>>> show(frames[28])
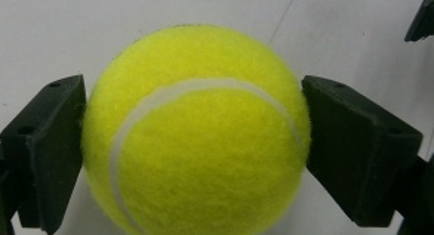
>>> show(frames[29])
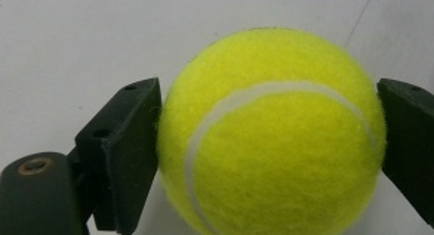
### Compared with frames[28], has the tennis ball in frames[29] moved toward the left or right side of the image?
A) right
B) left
A) right

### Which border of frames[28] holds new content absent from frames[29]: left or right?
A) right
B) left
A) right

